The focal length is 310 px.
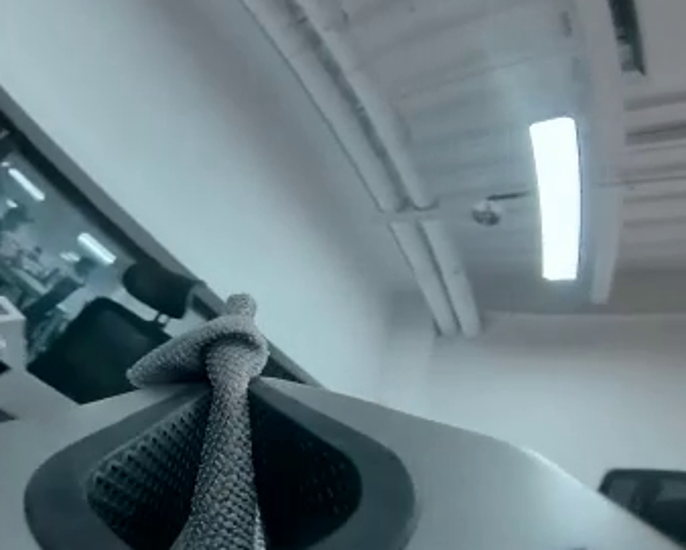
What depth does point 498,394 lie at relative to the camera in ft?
10.27

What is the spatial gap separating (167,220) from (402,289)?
123.08 inches

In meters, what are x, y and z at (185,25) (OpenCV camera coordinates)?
(-0.925, -1.674, 1.439)

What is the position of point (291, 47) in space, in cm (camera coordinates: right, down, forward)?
(-22.0, -134.0, 152.4)

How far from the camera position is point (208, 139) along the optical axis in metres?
1.69

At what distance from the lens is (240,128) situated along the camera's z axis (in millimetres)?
1903

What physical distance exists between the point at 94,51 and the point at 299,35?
1.22 metres

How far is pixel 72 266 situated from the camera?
1.26 meters

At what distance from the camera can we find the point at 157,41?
4.253 feet

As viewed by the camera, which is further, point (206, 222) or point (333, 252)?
point (333, 252)

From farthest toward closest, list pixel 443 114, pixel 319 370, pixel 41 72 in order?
pixel 319 370 > pixel 443 114 > pixel 41 72

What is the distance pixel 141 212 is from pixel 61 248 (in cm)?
52.6

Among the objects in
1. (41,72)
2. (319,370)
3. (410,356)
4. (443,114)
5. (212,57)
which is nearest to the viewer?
(41,72)

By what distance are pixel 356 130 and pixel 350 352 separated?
6.933ft

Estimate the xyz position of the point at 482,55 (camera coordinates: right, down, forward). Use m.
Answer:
(1.068, -1.427, 1.867)

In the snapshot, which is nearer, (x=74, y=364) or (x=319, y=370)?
(x=74, y=364)

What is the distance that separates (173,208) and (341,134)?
1210 mm

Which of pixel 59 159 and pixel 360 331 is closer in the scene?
pixel 59 159

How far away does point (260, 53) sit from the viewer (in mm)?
2003

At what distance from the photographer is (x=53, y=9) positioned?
74.1 cm

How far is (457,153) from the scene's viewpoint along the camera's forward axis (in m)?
2.60

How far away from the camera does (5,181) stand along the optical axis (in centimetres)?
88.0

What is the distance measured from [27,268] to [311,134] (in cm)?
239.4
